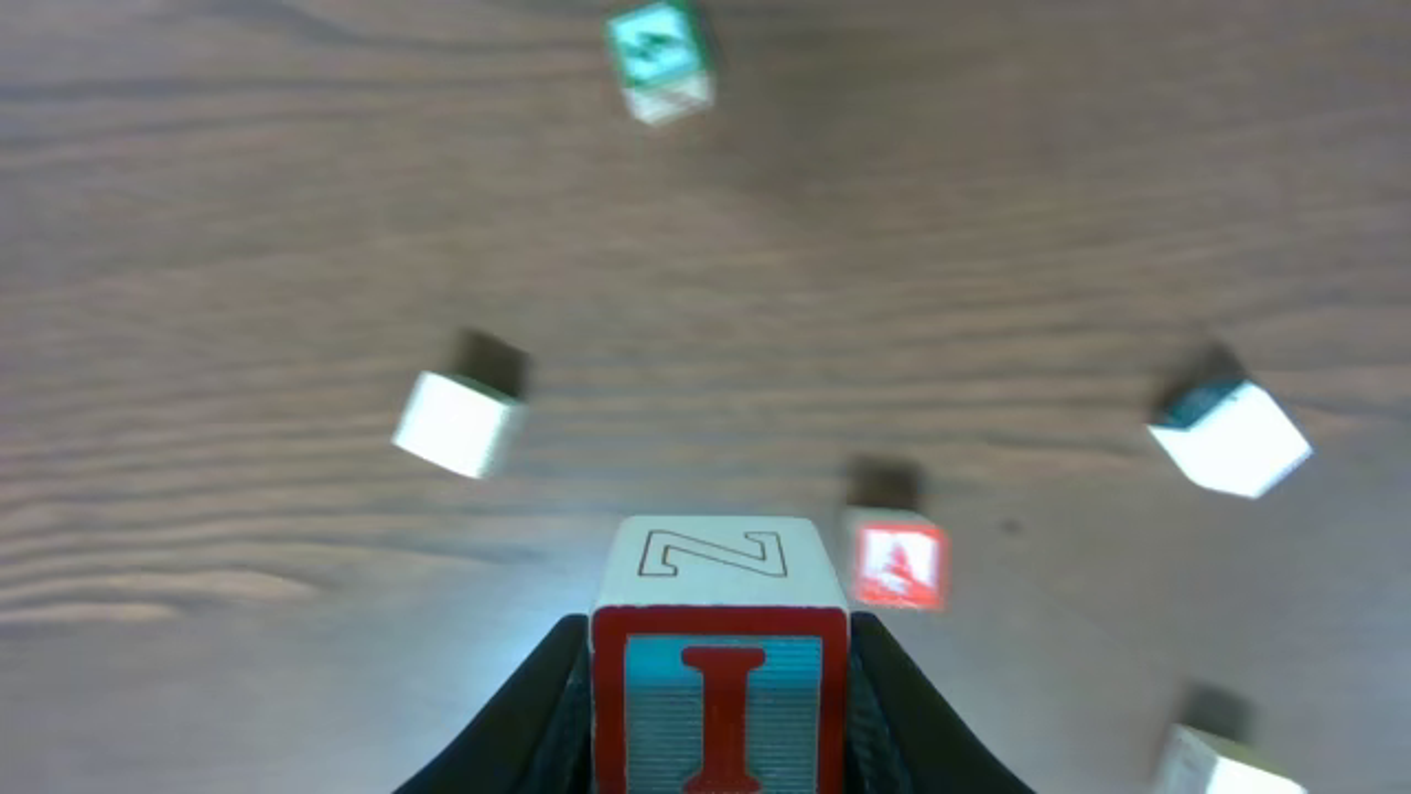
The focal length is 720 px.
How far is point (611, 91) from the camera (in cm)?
29.2
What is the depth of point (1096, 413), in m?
0.291
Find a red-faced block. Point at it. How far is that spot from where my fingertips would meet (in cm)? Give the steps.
Where the fingertips would meet: at (703, 651), depth: about 9.5 cm
Red-faced block: at (717, 642), depth: about 8.2 cm
Forward = object depth - fingertip depth = 8.2 - 9.5 = -1.3 cm
Right of the fingertips: about 0.2 cm
Down from the fingertips: about -0.6 cm
Straight-line distance = sqrt(forward^2 + right^2 + down^2) = sqrt((-1.3)^2 + 0.2^2 + (-0.6)^2) = 1.4 cm
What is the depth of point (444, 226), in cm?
29.4
